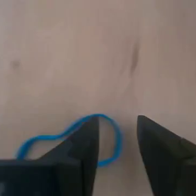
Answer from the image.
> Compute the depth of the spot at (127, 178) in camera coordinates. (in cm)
11.9 centimeters.
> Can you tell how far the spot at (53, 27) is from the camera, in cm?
14.3 centimeters.
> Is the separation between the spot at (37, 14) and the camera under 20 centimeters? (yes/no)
Yes.
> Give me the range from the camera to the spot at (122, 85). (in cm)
13.2 centimeters.
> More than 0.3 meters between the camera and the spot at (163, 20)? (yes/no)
No.
